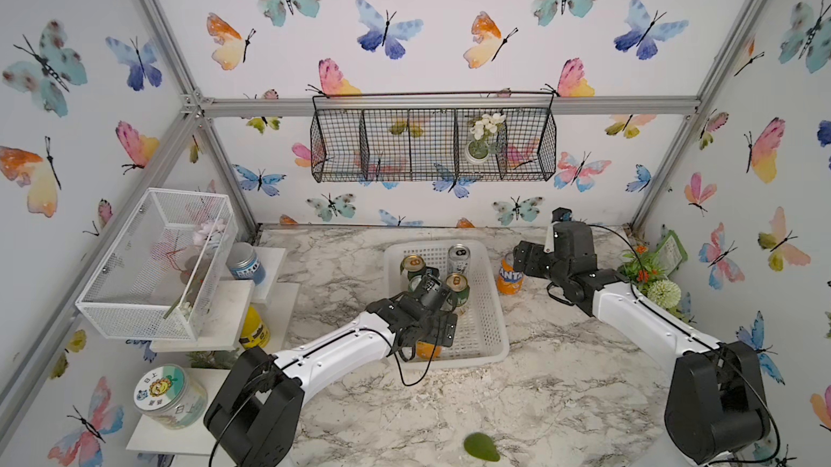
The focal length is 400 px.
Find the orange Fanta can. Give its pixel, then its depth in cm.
(509, 281), 102.3 cm
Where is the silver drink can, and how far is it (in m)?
(458, 254), 0.975 m
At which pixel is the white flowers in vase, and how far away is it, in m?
(485, 129), 0.905 m
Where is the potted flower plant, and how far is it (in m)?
(638, 268), 0.920 m
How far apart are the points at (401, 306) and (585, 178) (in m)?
0.726
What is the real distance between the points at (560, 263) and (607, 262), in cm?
47.4
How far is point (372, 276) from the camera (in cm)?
112.2
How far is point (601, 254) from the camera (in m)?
1.175
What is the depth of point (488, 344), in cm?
94.7
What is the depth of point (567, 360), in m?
0.959
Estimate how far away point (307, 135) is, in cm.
90.0
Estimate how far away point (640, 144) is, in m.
1.035
